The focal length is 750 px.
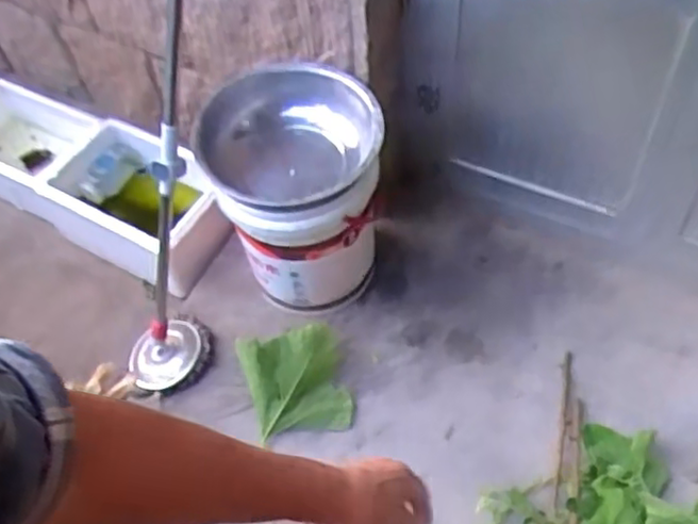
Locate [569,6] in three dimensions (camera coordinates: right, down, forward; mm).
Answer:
(381, -440, 1285)

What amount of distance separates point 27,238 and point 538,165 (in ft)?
4.783

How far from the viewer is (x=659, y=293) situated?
60.70 inches

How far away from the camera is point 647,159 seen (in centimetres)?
142.7

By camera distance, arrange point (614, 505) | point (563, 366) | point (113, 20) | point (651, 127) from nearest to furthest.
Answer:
point (614, 505)
point (651, 127)
point (563, 366)
point (113, 20)

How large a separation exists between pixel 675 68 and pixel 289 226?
0.711m

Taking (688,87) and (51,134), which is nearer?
(688,87)

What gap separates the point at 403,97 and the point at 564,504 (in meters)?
0.857

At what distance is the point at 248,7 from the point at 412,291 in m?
0.717

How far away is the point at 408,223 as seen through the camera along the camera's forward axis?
1770 millimetres

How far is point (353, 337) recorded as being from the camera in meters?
1.636

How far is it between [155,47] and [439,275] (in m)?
0.889

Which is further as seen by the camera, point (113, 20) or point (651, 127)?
point (113, 20)

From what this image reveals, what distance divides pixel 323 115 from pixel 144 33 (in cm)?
66.7

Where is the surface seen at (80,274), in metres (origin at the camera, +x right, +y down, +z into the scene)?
(-0.743, 0.034, 2.065)

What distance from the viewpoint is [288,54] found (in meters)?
1.542

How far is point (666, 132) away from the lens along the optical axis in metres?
1.362

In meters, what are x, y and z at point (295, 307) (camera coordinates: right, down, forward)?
(-0.119, 0.100, 1.648)

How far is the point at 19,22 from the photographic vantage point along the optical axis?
2.199 m

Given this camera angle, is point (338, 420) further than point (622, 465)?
Yes

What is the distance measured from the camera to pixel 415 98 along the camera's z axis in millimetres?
1567

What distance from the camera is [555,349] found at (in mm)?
1549

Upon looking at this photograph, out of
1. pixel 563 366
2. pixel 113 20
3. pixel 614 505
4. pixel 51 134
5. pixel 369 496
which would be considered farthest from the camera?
pixel 51 134
